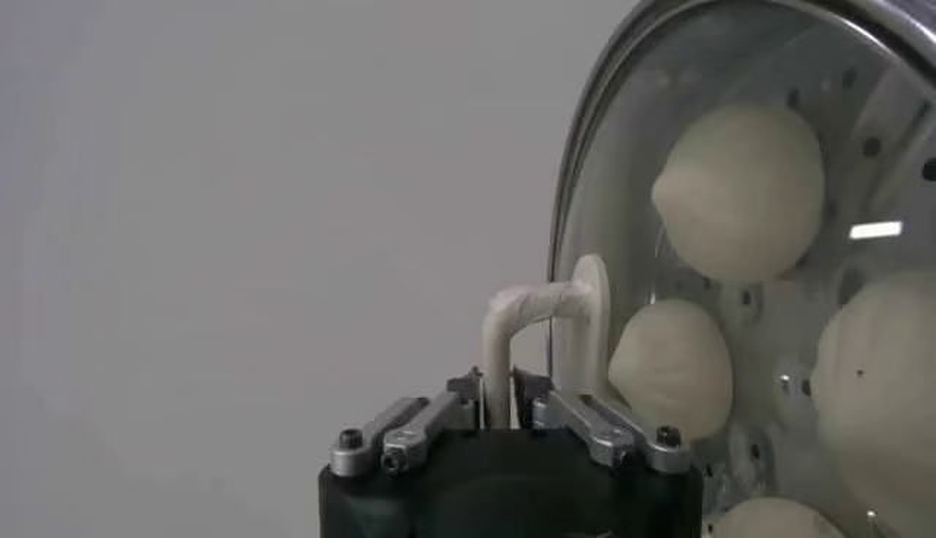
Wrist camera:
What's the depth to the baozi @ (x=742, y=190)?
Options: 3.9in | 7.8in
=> 7.8in
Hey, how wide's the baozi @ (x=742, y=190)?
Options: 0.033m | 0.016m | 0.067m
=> 0.067m
